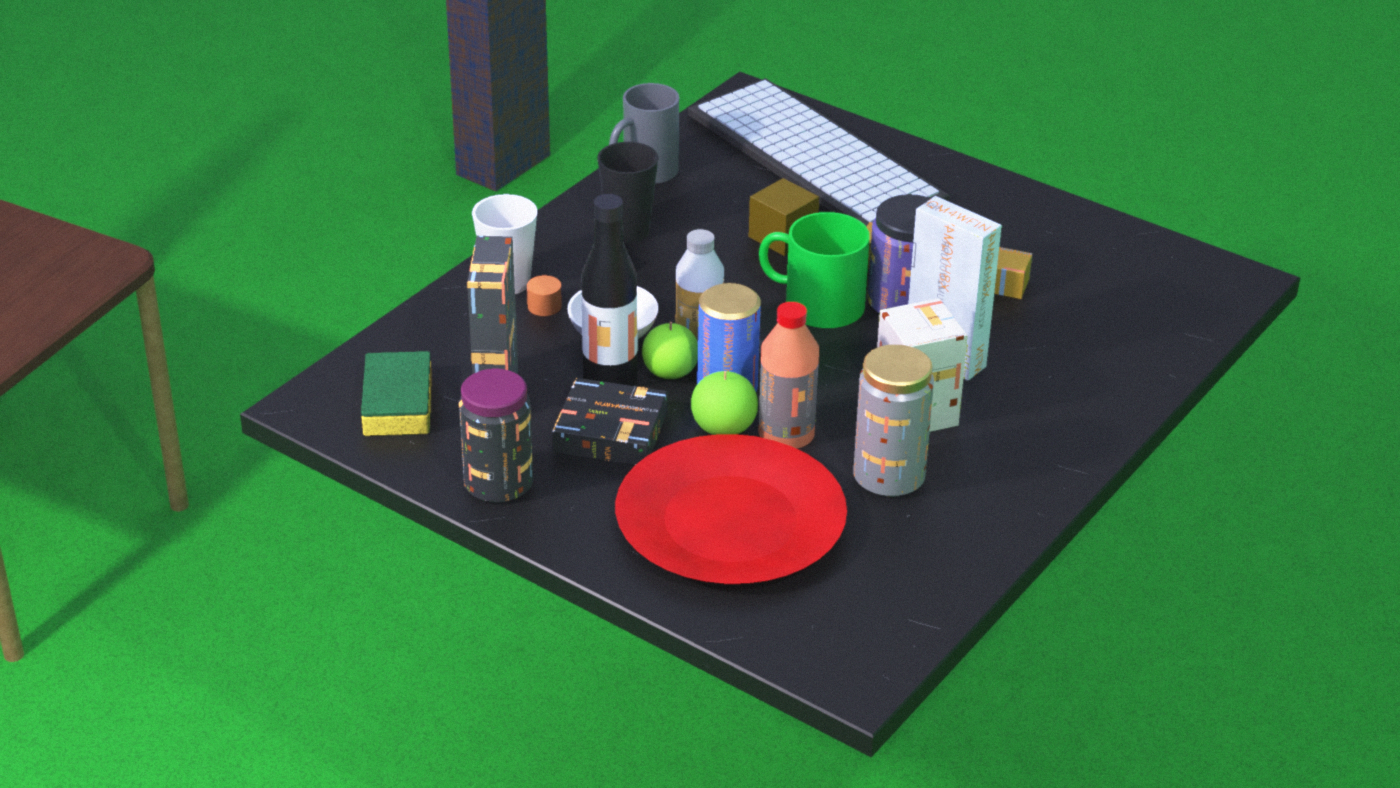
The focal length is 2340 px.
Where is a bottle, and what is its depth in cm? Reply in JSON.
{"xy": [609, 300], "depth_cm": 249.1}
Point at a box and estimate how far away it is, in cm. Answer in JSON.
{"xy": [609, 421], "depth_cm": 248.1}
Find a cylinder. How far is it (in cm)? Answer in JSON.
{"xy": [544, 295], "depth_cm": 266.7}
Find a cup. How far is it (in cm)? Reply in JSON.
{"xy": [631, 183], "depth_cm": 274.6}
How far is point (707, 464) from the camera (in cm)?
245.8
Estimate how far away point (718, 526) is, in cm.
238.7
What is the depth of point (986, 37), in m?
4.853
